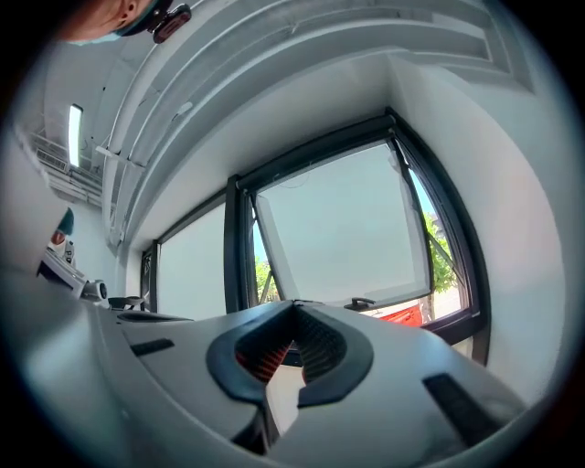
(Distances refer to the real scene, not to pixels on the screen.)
1. Could you work out the distance between the point at (x=245, y=160) and the point at (x=292, y=159)? No need to be exact. Tell me briefly.
About 11 in.
2. Could you work out the distance between the point at (x=329, y=159) and the point at (x=256, y=143)? No need to be exact. Tell me briefly.
About 15 in.
3. Could you work out the distance between the point at (x=398, y=299) and the point at (x=365, y=191)? No need to be exact. Tell me briefly.
About 22 in.
4. Checking: how far is the point at (x=256, y=143) from my camera right now? No need to be exact. Tell me briefly.
The point at (x=256, y=143) sits about 24 in away.
5. Guess how far the point at (x=365, y=191) is from the lens. No need to be exact. Tell me briefly.
Roughly 24 in from the viewpoint.
6. What's the depth of the point at (x=319, y=175) in this frame? No need to be exact. Tell me briefly.
Estimated at 27 in.
